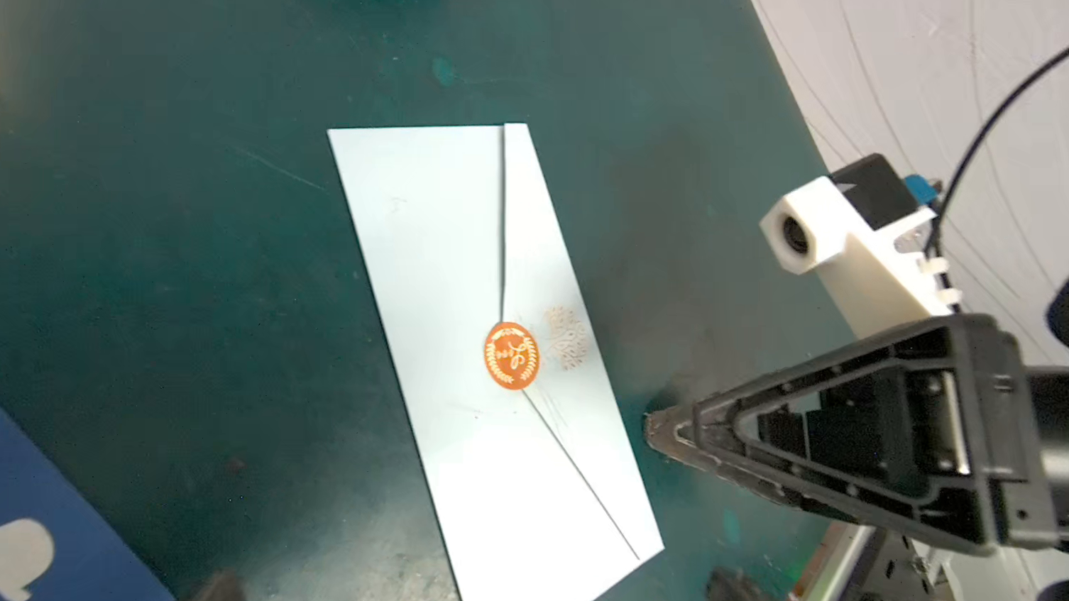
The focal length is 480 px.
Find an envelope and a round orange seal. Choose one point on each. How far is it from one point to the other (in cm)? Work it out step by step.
Envelope: pixel (520, 437), depth ≈ 21.5 cm
Round orange seal: pixel (511, 345), depth ≈ 22.3 cm
Difference in the image plane ≈ 3.9 cm
Depth difference = 22.3 - 21.5 = 0.8 cm
Straight-line distance = √(difference in the image plane² + depth difference²) = √(3.9² + 0.8²) = 4.0 cm
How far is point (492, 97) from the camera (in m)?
0.252
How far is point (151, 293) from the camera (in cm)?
15.7
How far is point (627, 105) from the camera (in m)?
0.309
